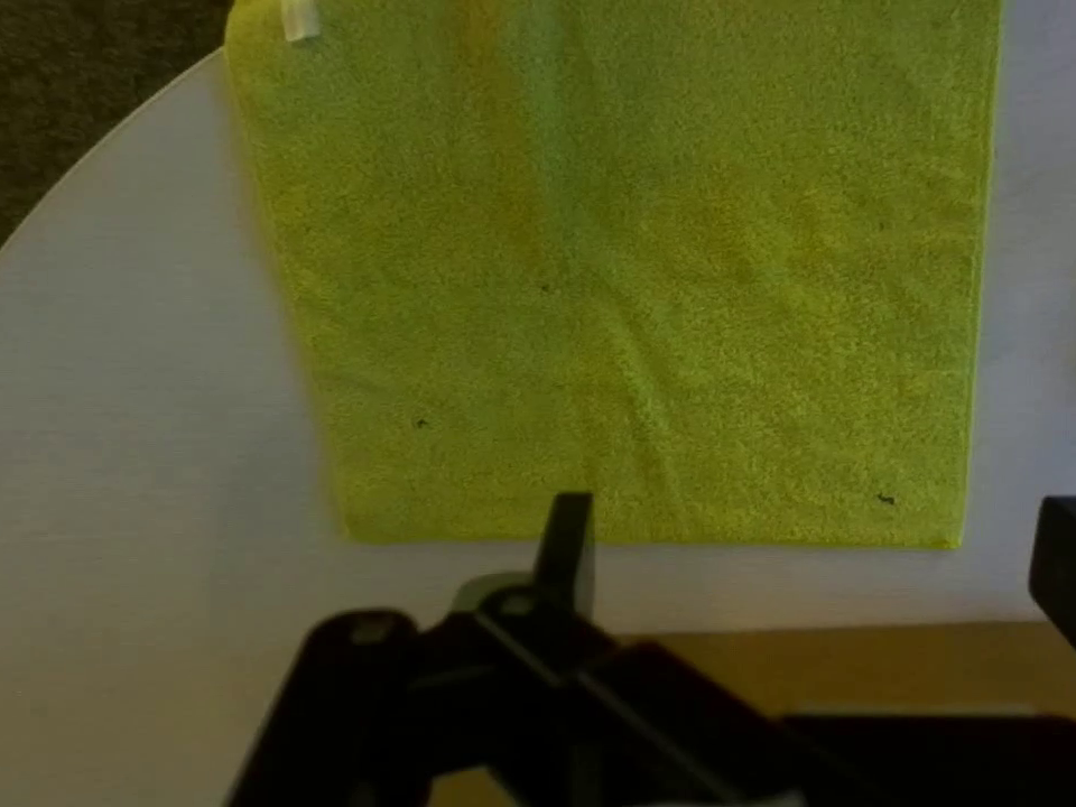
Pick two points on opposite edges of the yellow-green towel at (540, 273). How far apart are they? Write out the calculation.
Physical size ≈ 36.8 cm
Opposite edges: (279, 273), (979, 273)
Size in the image = 979 - 279 = 700 px
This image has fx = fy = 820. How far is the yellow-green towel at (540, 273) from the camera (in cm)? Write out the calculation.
Distance = focal length · physical size / size in the image = 820 · 36.8 / 700 = 43.1 cm
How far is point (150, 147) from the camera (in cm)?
41.7
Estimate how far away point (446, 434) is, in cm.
47.5
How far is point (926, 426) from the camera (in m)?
0.46
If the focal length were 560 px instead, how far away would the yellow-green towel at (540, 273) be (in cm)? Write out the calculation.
Distance = focal length · physical size / size in the image = 560 · 36.8 / 700 = 29.4 cm
